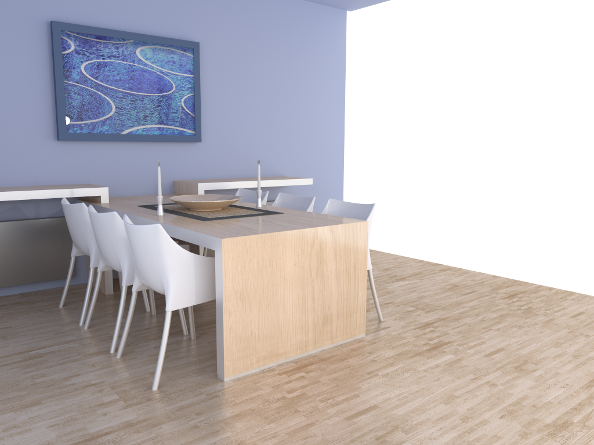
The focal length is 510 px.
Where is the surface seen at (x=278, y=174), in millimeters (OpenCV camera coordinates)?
(-202, -513, 5512)

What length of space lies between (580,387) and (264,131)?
148 inches

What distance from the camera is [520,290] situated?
421cm

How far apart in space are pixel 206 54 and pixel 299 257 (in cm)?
286

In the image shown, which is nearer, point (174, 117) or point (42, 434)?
point (42, 434)

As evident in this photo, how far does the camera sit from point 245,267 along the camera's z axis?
2.54 m

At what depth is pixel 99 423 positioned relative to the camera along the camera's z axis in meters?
2.15

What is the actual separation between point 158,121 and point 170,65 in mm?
517

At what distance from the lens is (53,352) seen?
290 centimetres

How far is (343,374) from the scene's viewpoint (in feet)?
8.65

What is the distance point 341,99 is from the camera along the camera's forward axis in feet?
19.6

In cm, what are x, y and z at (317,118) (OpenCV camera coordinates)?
(22, -117, 576)

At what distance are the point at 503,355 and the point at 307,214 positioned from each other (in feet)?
4.70

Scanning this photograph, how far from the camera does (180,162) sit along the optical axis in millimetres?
4786

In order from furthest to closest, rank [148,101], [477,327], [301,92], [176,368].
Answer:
1. [301,92]
2. [148,101]
3. [477,327]
4. [176,368]

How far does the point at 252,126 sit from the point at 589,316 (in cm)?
340

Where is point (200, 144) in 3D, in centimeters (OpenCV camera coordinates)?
(-92, -74, 489)

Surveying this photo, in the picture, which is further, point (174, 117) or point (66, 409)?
point (174, 117)

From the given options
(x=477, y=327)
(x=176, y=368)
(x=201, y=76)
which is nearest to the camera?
(x=176, y=368)

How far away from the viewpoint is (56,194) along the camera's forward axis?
12.2 ft

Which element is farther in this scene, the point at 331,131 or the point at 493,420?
the point at 331,131

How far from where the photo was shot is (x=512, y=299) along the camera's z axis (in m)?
3.94

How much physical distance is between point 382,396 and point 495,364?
0.75 metres
